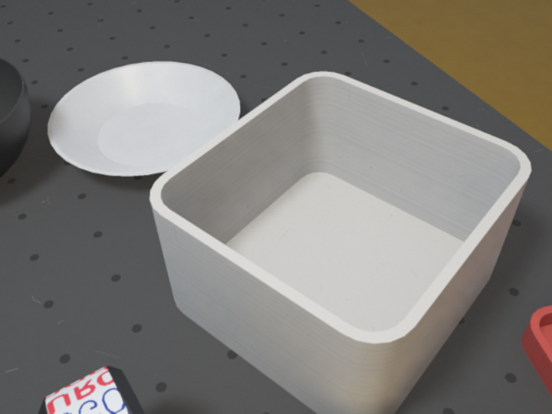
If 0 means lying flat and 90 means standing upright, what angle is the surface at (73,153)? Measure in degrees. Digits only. 37
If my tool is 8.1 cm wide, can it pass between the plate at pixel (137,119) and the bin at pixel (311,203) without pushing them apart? No.
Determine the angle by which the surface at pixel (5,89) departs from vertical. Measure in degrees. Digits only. 19
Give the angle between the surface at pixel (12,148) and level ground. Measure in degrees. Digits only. 73
